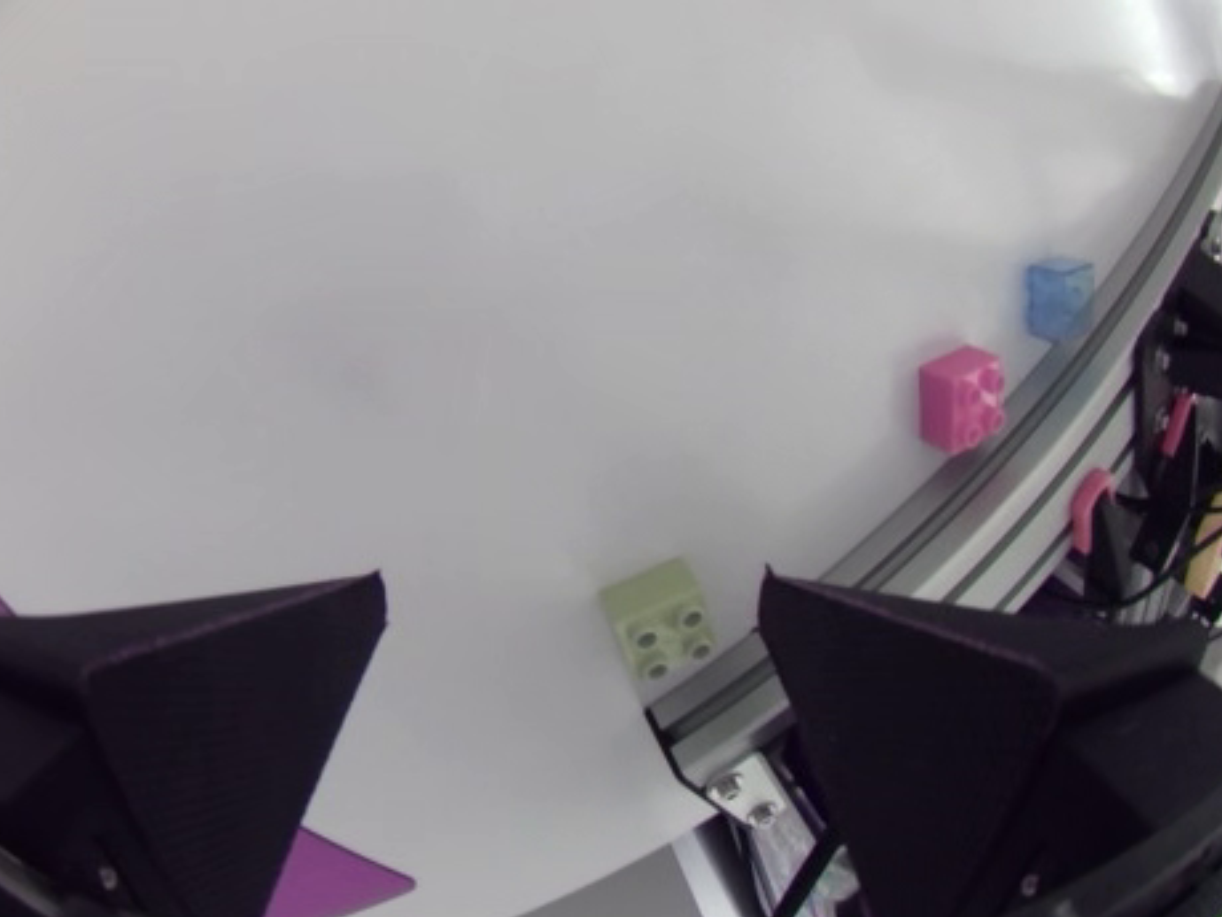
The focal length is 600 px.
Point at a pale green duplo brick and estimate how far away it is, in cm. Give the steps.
Pixel: (657, 607)
Edges: (620, 639), (702, 601)
Span in pixels = sqrt((702 - 620)^2 + (639 - 601)^2) = 90 px
Actual span ≈ 2.9 cm
Depth = focal length * actual span / span in pixels = 600 * 2.9 / 90 = 19.3 cm
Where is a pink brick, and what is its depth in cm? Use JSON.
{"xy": [962, 373], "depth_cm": 18.4}
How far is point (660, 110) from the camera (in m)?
0.148
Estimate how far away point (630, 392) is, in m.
0.177
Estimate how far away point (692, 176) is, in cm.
15.7
